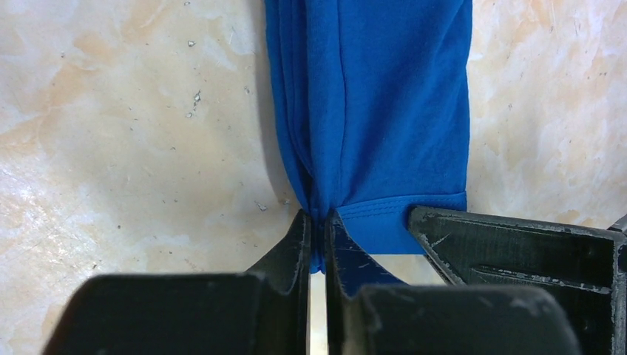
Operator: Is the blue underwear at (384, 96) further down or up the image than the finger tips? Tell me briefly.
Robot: The blue underwear at (384, 96) is further up in the image.
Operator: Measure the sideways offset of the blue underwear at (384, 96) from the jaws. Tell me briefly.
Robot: Estimate: 3.0 centimeters right.
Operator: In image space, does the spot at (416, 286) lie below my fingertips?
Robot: Yes.
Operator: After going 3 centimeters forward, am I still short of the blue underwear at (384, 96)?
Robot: Yes.
